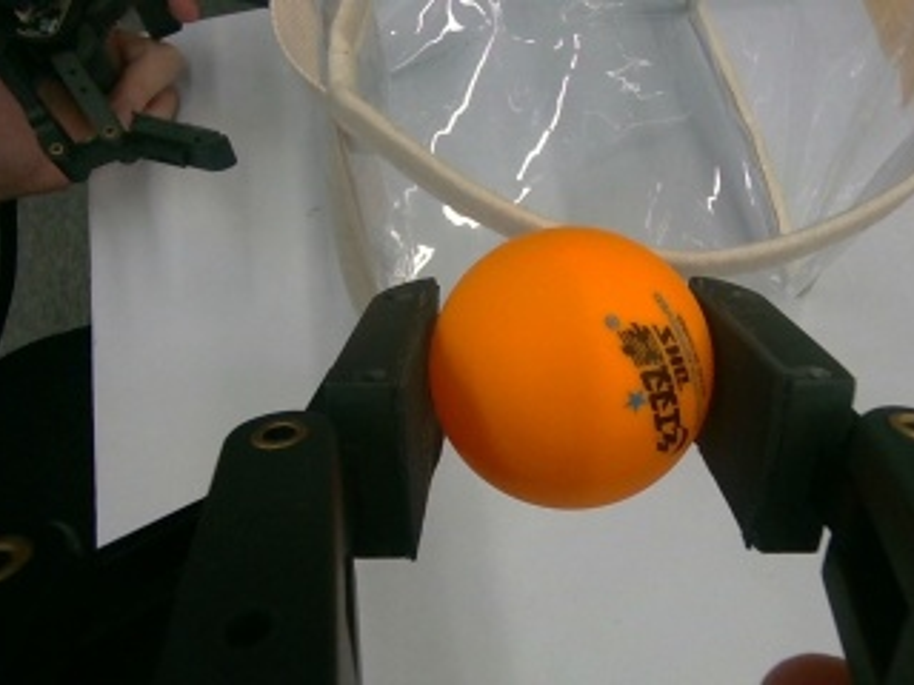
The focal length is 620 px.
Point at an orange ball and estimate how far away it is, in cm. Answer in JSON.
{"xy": [572, 352], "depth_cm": 8.5}
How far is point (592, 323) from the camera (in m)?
0.086
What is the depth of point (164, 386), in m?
0.333
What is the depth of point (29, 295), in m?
1.097
